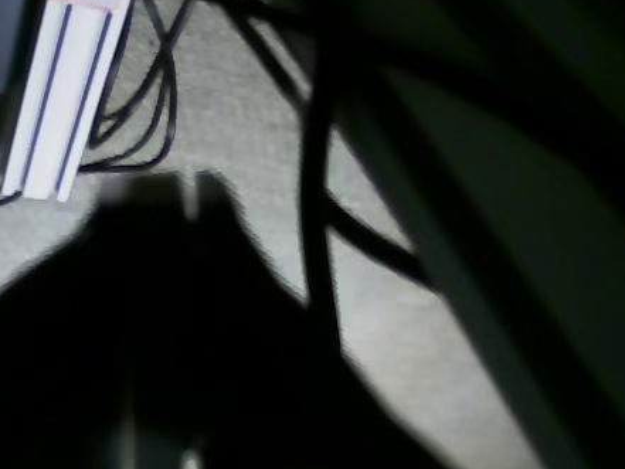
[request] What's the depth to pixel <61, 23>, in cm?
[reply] About 53.7 cm from the camera.
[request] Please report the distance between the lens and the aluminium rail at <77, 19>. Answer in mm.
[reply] The depth is 540 mm.
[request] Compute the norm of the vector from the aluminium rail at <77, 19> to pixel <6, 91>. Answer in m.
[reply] Estimated: 0.085 m.
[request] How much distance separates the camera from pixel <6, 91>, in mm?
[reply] Depth: 569 mm.
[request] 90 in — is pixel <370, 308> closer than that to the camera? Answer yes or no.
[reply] yes
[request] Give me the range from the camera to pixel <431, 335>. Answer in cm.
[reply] I'd estimate 110.2 cm.
